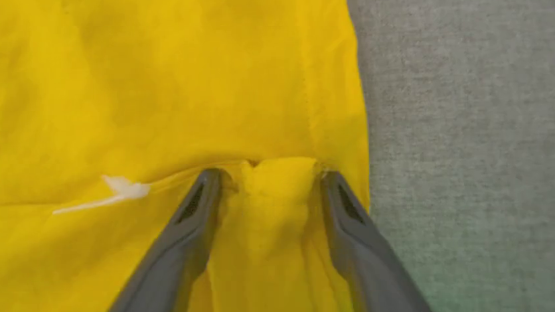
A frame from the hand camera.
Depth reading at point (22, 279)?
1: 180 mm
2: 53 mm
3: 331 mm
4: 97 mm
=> 4: 97 mm
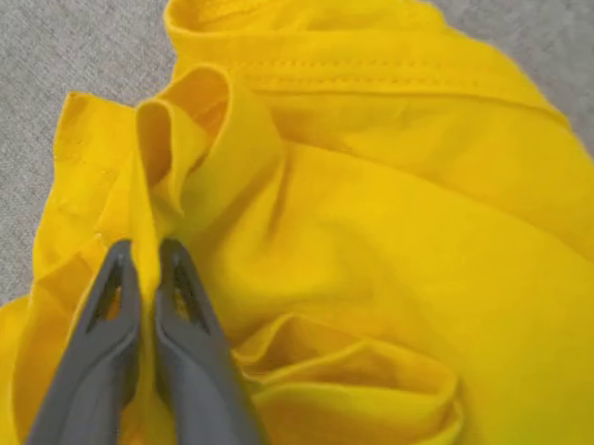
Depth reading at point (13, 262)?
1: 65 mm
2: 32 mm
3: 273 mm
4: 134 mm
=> 4: 134 mm
